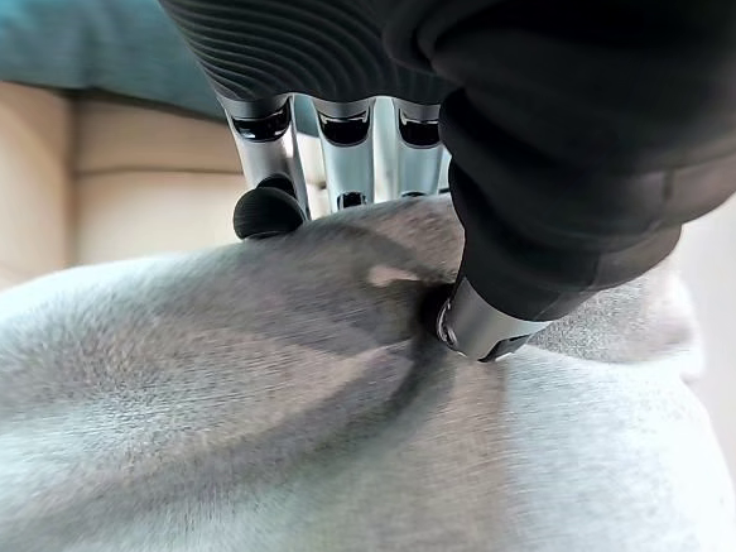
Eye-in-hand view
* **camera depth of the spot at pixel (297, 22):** 7 centimeters.
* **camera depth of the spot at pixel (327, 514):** 10 centimeters.
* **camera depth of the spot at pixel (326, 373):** 10 centimeters.
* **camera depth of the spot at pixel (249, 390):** 9 centimeters.
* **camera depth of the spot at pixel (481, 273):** 8 centimeters.
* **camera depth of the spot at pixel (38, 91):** 50 centimeters.
